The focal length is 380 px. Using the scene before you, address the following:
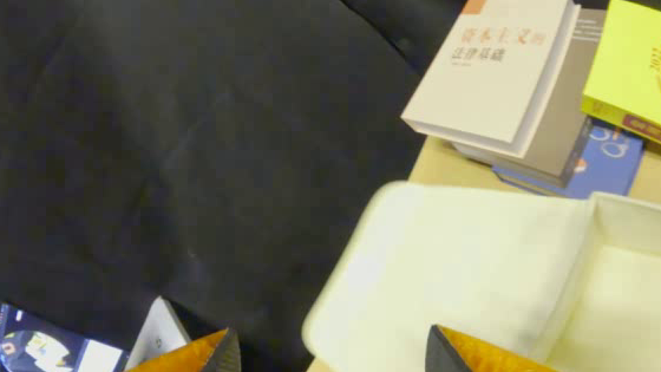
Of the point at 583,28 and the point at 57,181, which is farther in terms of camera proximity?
the point at 57,181

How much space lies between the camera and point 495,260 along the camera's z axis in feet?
1.321

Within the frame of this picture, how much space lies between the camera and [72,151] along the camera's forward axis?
0.631 metres

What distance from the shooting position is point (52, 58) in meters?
0.551

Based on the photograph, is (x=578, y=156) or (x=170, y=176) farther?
(x=170, y=176)

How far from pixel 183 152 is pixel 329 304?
44.0 cm

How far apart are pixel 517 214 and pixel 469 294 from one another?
0.122m

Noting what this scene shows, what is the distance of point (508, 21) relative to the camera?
41.0cm

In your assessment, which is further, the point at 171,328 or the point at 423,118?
the point at 171,328

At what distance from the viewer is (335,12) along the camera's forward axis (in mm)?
711

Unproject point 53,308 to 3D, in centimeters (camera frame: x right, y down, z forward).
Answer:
(-65.5, 34.2, 67.2)

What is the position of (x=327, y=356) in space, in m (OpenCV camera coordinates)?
(-0.006, 0.279, 0.494)

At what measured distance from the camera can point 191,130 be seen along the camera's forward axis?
2.342 ft

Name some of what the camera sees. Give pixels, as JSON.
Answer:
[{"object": "screen", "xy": [46, 354]}]

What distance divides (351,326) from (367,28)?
2.171 ft

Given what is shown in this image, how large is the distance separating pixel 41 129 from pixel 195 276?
1.651ft

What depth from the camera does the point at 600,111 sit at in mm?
312

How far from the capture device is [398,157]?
2.960 feet
